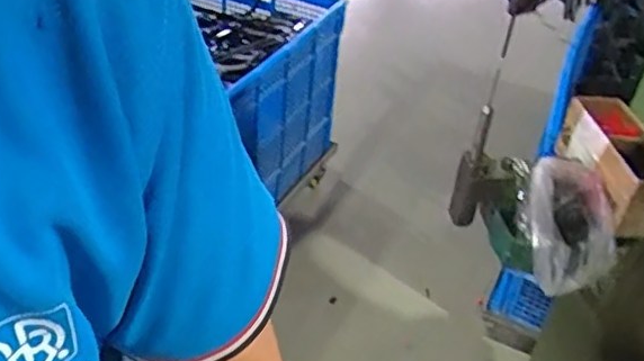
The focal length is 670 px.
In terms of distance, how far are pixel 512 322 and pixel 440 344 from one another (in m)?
0.190

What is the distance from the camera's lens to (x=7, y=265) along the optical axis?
0.186m

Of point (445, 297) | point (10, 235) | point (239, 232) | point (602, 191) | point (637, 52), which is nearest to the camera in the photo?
point (10, 235)

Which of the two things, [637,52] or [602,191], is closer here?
[602,191]

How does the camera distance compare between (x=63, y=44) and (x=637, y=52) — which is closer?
(x=63, y=44)

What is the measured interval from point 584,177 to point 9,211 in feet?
2.833

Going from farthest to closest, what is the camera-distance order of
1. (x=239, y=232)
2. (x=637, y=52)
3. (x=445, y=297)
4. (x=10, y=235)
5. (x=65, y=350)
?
(x=445, y=297), (x=637, y=52), (x=239, y=232), (x=65, y=350), (x=10, y=235)

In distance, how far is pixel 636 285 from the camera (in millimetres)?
1084

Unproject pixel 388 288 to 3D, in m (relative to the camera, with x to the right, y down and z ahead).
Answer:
(0.190, 0.307, 1.917)

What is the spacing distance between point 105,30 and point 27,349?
10.0 centimetres

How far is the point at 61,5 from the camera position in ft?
0.602

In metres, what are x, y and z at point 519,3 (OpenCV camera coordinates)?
(0.223, -0.199, 0.762)

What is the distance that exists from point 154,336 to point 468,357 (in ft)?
5.102

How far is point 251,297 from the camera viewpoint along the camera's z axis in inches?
12.11

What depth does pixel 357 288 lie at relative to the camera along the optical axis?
1945 millimetres

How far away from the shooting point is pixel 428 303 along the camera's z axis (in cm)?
186.0

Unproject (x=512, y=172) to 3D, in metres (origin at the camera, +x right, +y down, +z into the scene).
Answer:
(0.261, -0.011, 0.926)

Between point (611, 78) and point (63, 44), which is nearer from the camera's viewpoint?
point (63, 44)

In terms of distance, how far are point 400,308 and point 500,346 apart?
0.280 metres

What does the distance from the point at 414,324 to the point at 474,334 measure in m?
0.157

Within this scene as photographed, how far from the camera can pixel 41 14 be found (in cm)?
18.2

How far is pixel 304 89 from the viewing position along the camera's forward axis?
2.028 meters

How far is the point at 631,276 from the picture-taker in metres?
1.083
